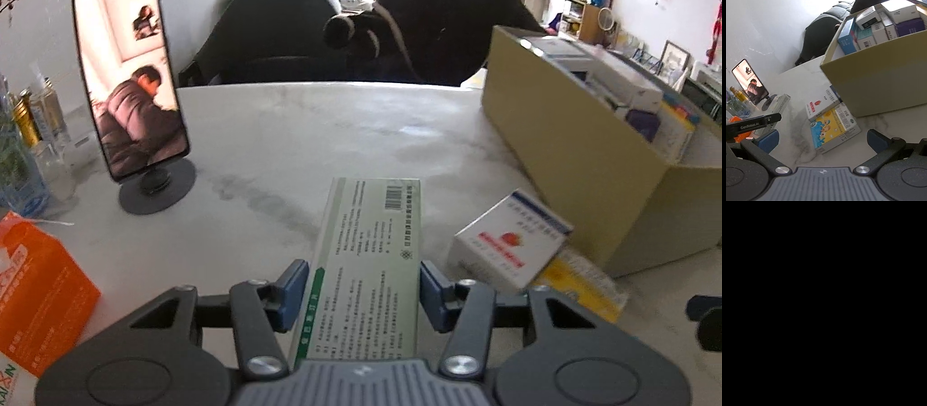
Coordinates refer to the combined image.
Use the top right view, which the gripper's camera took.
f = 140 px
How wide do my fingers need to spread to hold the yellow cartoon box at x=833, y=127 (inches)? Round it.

Around 3 inches, I'd say.

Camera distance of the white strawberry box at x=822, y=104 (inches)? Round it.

Somewhere near 11 inches.

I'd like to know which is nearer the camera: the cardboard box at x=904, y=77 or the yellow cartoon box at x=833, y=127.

The cardboard box, it seems.

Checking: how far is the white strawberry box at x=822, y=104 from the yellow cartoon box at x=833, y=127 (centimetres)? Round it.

Straight line: 6 centimetres.

